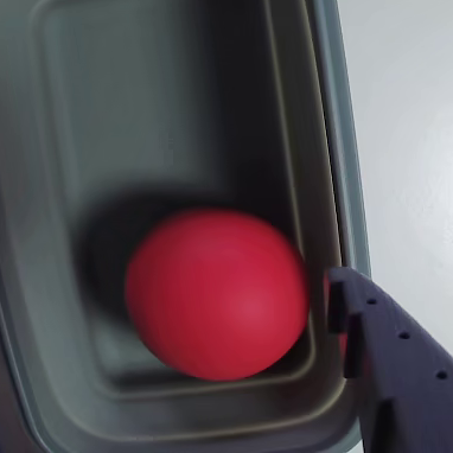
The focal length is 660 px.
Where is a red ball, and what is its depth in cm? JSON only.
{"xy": [216, 286], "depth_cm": 19.5}
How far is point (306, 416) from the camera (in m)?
0.216
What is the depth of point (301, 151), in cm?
22.1
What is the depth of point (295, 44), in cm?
20.7
